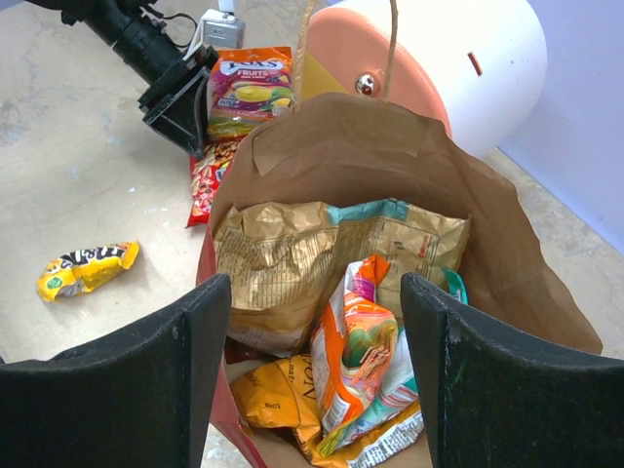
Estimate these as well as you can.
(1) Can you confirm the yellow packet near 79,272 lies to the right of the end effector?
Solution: Nope
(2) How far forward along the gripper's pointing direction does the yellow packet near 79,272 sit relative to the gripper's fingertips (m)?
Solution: 0.165 m
